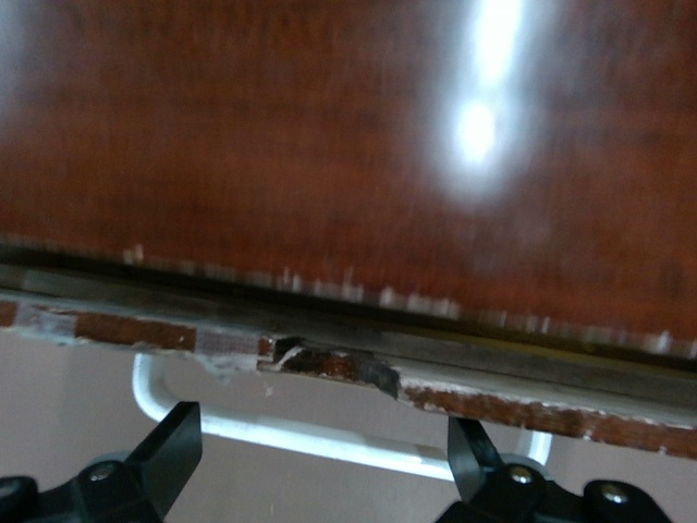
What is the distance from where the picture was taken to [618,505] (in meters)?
0.092

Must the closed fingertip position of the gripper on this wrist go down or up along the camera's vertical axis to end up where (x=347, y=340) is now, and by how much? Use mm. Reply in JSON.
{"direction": "up", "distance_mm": 41}

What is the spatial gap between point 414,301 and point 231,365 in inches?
2.06

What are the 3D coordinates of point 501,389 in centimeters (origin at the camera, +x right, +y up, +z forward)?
(3.8, -3.2, 10.8)

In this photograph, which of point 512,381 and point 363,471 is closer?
point 512,381

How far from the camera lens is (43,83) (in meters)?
0.123

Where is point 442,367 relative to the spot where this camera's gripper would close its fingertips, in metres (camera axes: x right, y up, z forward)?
(0.035, 0.034, -0.048)

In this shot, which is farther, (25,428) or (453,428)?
(25,428)

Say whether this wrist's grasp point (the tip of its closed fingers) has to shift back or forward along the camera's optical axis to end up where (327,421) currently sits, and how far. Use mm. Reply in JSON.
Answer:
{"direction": "forward", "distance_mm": 153}

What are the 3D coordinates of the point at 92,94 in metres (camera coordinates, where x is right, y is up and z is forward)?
(-0.075, 0.050, 0.121)

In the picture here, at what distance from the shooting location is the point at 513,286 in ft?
0.355

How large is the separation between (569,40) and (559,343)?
83 mm

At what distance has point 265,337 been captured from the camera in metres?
0.114

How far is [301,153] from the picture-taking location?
0.378 ft

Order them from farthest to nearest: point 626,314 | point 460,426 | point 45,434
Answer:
1. point 45,434
2. point 460,426
3. point 626,314

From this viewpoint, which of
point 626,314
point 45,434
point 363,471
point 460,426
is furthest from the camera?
point 45,434

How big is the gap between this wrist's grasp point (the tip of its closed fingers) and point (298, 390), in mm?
161

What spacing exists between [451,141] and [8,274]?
5.40 inches

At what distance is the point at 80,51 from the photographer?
12.3 centimetres

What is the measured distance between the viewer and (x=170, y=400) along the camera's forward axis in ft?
0.916

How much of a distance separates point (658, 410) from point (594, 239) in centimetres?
4.8

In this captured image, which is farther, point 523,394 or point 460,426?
point 460,426

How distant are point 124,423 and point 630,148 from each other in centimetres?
36.7

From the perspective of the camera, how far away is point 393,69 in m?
0.115

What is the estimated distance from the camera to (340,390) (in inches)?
12.47

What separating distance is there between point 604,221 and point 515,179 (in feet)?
0.082

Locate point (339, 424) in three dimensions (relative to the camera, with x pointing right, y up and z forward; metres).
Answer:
(-0.010, -0.118, 0.316)
